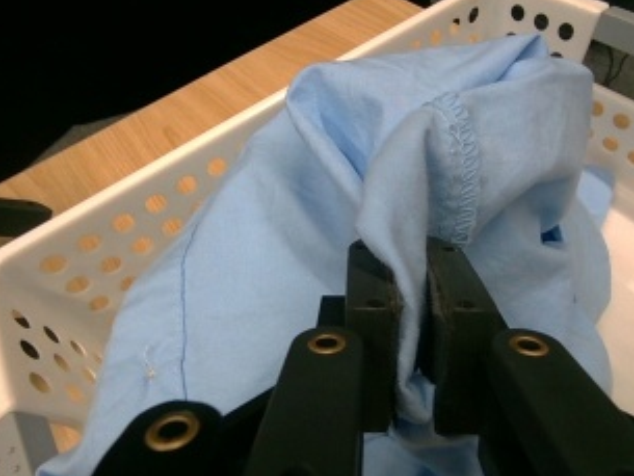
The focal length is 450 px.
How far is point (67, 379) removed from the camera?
17.4cm

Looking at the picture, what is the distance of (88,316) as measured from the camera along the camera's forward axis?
209 mm

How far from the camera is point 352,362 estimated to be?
0.064 metres

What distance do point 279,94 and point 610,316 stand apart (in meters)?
0.184

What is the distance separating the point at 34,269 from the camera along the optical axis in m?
0.183

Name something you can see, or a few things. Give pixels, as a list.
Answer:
- cloth [262,250]

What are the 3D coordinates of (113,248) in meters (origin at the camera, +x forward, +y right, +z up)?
(0.197, -0.084, -0.004)

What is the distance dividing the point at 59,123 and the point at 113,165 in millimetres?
964

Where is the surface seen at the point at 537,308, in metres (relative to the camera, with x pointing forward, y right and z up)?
(0.125, 0.064, -0.020)

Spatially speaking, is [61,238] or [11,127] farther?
[11,127]

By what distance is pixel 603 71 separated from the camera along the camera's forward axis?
1.201 metres

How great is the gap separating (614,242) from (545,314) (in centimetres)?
13.0

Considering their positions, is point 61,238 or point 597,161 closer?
point 61,238

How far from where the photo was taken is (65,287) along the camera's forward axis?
196mm

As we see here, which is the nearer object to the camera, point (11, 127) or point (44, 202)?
point (44, 202)

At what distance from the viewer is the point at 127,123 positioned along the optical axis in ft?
1.170

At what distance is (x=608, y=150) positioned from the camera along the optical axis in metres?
0.231

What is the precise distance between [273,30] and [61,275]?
1.155 metres
